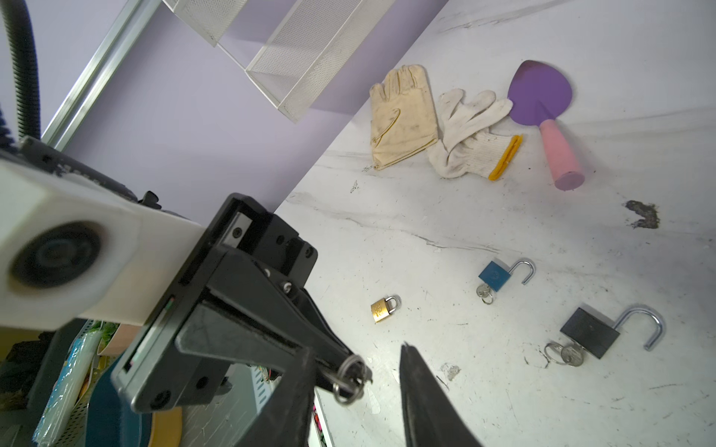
- Could you work out the distance between the shut brass padlock at <383, 308> and the pink handle at <561, 155> in cm?
- 27.9 cm
- Pick the nearer of the black padlock at <590, 336> and the blue padlock at <496, 276>.
- The black padlock
- Looking at this photo, what's the depth of the pink handle at <561, 155> in cm?
- 28.2 cm
